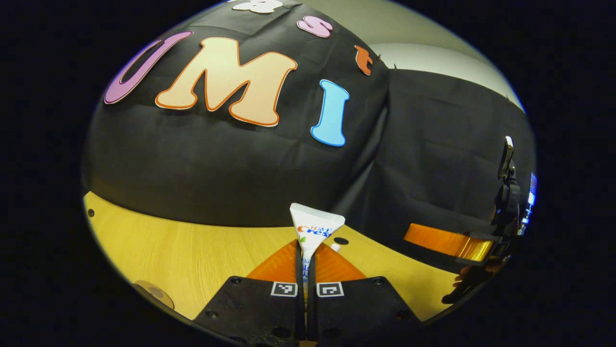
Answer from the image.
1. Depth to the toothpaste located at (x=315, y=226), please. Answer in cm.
12.4
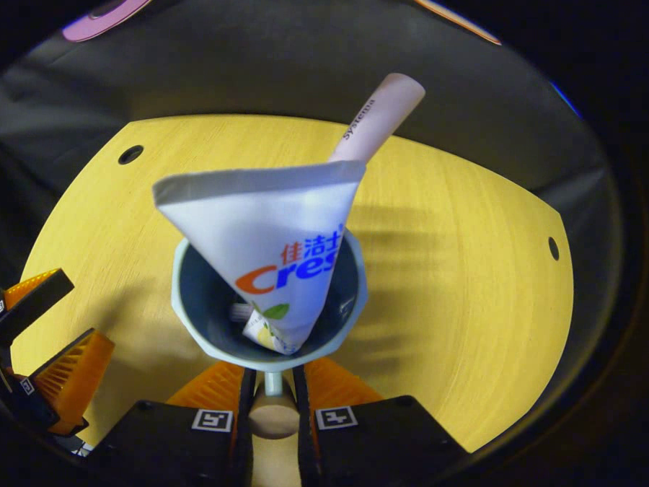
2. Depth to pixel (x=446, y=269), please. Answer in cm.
21.1
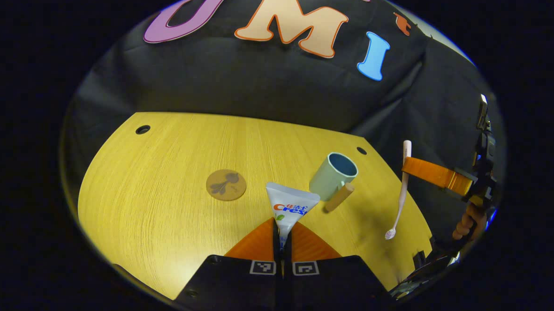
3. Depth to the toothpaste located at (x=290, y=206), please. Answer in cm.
12.3
